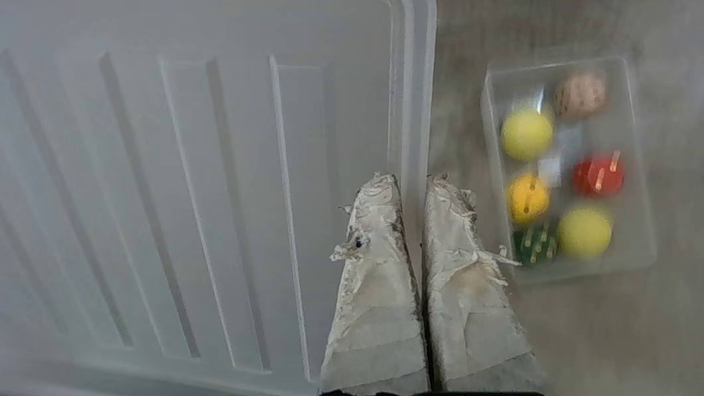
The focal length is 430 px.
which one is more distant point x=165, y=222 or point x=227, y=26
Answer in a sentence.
Point x=165, y=222 sits farther back.
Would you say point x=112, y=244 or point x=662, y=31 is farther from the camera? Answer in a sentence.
Point x=662, y=31 sits farther back.
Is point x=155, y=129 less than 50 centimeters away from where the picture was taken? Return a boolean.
true
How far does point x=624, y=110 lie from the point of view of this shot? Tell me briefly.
Approximately 51.6 centimeters.
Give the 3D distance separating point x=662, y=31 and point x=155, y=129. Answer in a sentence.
I'd say 68.4 centimeters.
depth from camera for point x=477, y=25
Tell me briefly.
Looks like 60.8 centimeters.
